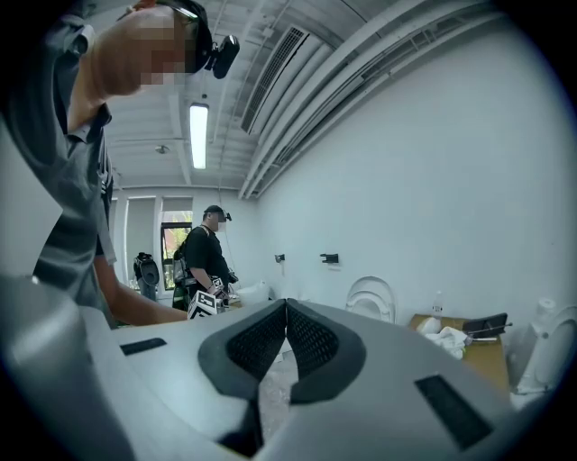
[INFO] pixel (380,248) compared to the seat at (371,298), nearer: the seat at (371,298)
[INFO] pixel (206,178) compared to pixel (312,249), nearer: pixel (312,249)
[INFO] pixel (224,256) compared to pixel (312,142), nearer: pixel (312,142)
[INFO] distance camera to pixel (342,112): 102 cm
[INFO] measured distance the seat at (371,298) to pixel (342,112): 163 cm
